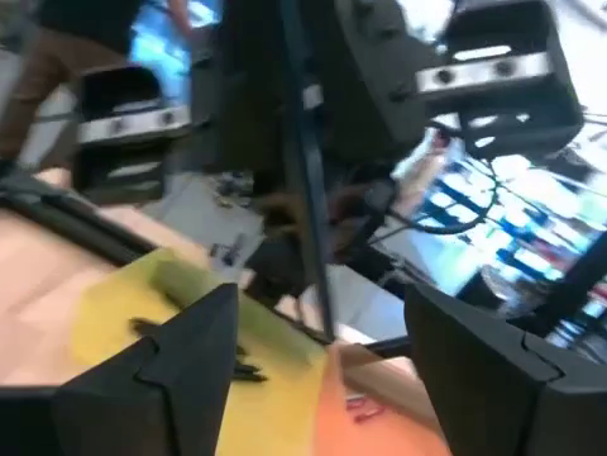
### Which is closest to the camera between the point at (447,351) and the point at (600,388)?
The point at (600,388) is nearer.

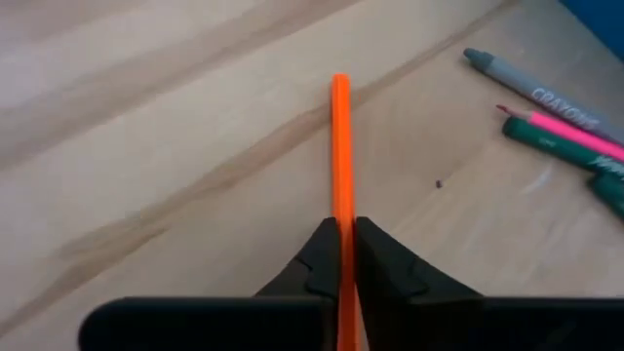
### Which is closest to the camera between the point at (263,102) and the point at (305,269)?
The point at (305,269) is nearer.

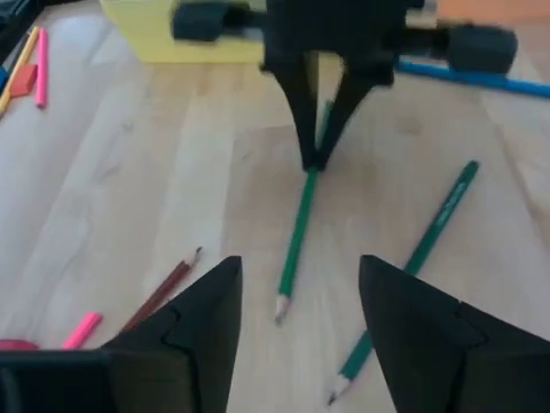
### Which is closest to the camera between the point at (327,179) and the point at (361,73)?
The point at (361,73) is nearer.

